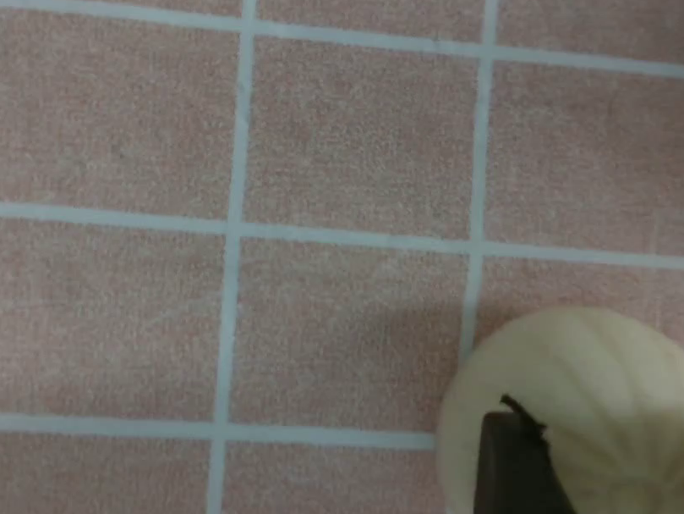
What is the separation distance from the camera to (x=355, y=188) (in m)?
0.154

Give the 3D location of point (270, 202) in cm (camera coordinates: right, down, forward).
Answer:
(-1.4, -1.1, 15.2)

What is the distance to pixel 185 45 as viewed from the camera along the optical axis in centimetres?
15.1

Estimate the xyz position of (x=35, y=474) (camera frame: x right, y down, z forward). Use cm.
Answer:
(-5.9, 4.2, 14.6)

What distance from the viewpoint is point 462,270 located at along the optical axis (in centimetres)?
15.6

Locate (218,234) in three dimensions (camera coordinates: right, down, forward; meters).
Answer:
(-0.024, -0.004, 0.151)

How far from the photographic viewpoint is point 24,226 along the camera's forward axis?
147 mm

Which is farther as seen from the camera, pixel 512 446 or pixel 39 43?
pixel 39 43

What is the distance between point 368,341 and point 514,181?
0.044 m

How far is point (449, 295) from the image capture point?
15.5 centimetres

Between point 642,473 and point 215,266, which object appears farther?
point 215,266

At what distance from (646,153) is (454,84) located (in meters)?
0.043

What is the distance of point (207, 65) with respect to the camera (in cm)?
15.2

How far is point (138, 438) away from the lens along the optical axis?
14.8cm

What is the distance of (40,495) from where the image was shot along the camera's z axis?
0.146 metres

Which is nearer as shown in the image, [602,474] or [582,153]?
[602,474]

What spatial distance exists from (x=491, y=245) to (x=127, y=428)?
0.267ft

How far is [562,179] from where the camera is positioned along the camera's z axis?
6.23 inches

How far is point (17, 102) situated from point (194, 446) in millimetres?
75

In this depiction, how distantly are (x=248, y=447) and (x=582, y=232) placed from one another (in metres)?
0.081

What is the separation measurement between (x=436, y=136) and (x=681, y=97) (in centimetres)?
5.3
